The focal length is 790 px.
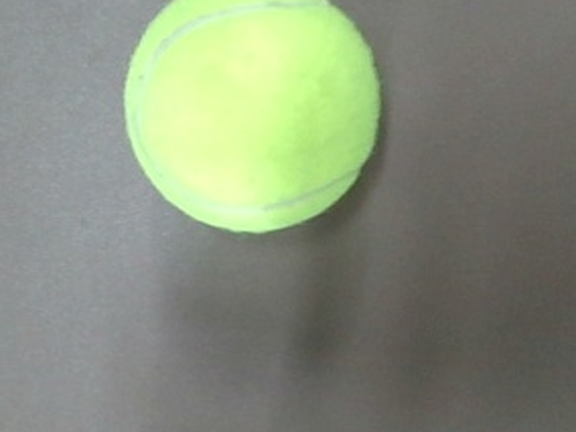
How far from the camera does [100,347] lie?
235mm

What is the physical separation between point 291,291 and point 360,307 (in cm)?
2.1

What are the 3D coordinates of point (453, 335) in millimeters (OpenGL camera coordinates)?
(50, -36, -238)

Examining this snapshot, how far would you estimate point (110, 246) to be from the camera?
0.764ft

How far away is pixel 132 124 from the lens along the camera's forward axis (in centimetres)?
19.2

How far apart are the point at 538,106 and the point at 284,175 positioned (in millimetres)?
91

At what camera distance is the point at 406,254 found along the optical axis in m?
0.236

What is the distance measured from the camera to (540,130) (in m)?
0.233

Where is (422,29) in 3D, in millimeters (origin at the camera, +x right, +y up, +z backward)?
(39, 54, -230)

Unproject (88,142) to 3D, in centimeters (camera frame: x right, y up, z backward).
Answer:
(-5.9, 2.2, -23.0)

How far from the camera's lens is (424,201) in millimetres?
234

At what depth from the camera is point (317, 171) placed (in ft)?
0.615

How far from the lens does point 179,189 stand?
189mm

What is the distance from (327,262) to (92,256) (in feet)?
0.230

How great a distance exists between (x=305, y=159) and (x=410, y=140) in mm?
58

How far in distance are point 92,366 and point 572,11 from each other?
177 millimetres

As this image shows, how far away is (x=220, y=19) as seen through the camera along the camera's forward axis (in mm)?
180

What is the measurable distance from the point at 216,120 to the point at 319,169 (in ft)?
0.090
